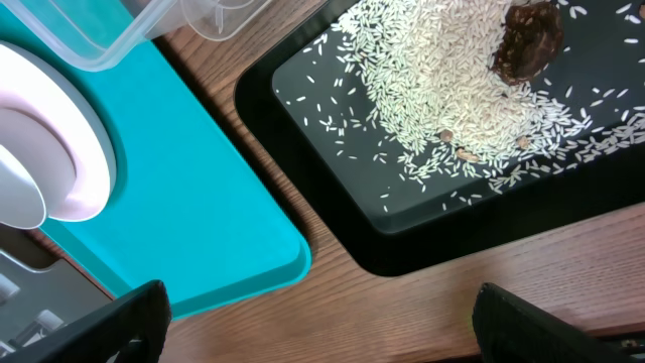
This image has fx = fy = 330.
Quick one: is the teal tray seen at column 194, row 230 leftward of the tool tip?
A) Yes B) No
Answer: A
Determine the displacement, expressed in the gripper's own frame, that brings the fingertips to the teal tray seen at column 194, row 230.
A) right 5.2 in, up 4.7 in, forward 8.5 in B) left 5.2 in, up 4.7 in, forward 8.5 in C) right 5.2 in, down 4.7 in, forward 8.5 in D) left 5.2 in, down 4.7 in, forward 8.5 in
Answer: D
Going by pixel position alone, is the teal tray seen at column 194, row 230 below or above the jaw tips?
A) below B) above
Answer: B
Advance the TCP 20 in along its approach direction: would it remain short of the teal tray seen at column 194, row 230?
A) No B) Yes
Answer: A
